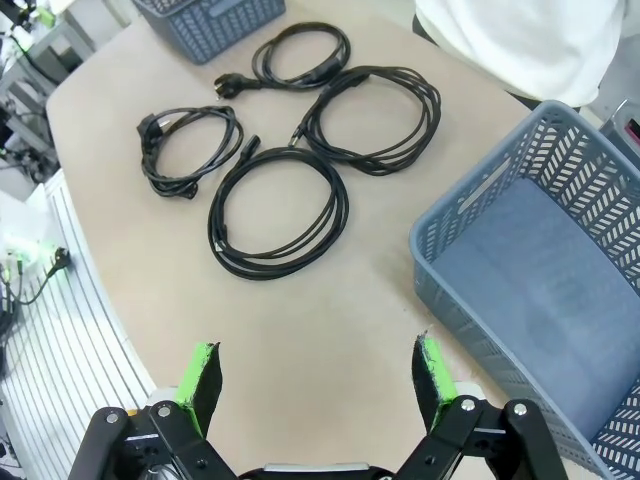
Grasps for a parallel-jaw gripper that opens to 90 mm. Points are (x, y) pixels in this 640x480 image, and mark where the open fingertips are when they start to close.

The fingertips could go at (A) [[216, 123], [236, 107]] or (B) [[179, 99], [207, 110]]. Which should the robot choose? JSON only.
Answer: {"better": "A", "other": "finger_hits_object"}

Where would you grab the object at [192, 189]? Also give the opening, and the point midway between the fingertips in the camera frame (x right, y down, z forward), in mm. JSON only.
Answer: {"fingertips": [[215, 124], [238, 106]], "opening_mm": 43, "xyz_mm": [-135, -193, 490]}

